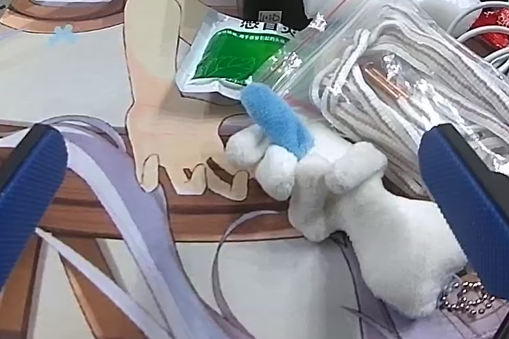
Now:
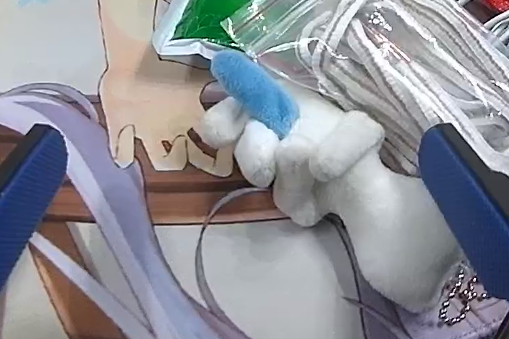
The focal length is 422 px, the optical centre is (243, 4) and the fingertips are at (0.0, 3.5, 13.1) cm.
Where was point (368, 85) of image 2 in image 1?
[369, 123]
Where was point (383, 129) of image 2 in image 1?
[385, 157]
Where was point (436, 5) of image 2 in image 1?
[434, 43]
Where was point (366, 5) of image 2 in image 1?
[367, 51]
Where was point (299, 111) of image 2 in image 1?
[313, 139]
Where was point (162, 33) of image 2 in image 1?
[183, 73]
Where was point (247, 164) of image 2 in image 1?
[269, 179]
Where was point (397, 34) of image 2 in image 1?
[396, 73]
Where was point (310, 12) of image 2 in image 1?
[319, 56]
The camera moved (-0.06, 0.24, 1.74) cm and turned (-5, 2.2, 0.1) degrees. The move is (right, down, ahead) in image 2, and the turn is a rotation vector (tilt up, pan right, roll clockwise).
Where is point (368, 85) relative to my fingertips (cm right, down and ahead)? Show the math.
Match in image 1: (369, 123)
Lens distortion: too large to triangulate
Depth by eye ≈ 12.1 cm
Right of the camera = (x − centre x) × depth / focal length = (368 − 243) × 12.1 / 422 = 3.6 cm
Down from the camera = (y − centre y) × depth / focal length = (85 − 4) × 12.1 / 422 = 2.3 cm
Offset = (right, down, depth) − fingertips = (3.6, 2.3, 12.1) − (0.0, 3.5, 13.1) = (3.6, -1.2, -1.0) cm
Would the fingertips close on that exact spot? maybe
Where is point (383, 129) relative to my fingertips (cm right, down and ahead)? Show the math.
Match in image 1: (385, 157)
Lens distortion: too large to triangulate
Depth by eye ≈ 11.5 cm
Right of the camera ≈ 4.1 cm
Down from the camera ≈ 3.7 cm
Offset = (right, down, depth) − fingertips = (4.1, 3.7, 11.5) − (0.0, 3.5, 13.1) = (4.1, 0.2, -1.6) cm
Would the fingertips close on that exact spot? maybe
